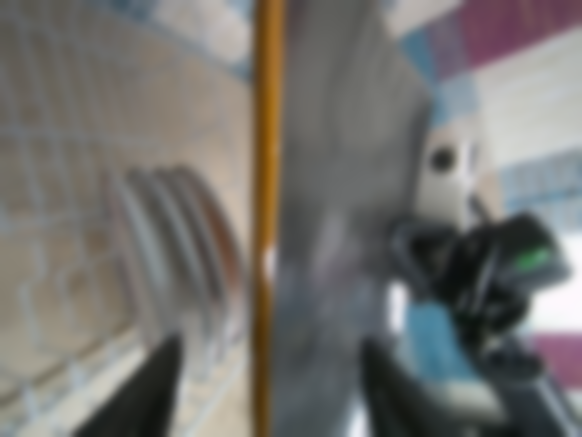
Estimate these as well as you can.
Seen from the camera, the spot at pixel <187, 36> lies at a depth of 0.482 m.
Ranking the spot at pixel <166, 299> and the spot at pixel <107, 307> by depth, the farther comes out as the spot at pixel <107, 307>.
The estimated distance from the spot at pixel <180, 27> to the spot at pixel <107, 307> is 0.489 m.
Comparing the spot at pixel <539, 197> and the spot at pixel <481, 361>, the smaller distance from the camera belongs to the spot at pixel <481, 361>.
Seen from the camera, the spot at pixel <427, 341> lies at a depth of 0.704 m.
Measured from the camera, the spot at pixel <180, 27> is 0.457 m away.
